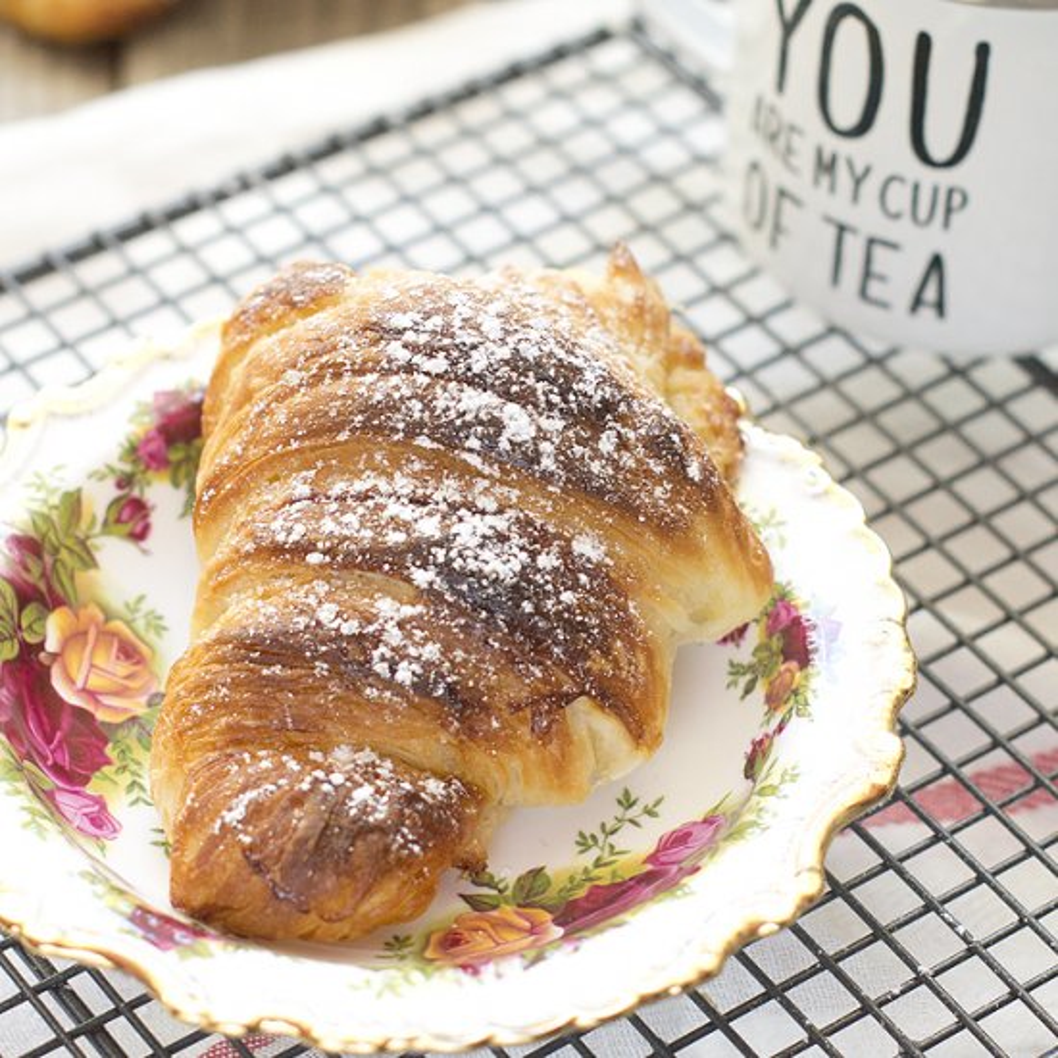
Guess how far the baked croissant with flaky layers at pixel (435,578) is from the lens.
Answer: 43.8 cm
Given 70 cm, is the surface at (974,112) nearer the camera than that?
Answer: yes
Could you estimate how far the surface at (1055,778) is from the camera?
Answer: 51.1 cm
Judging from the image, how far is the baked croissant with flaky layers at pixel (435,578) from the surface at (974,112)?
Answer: 15.9 cm
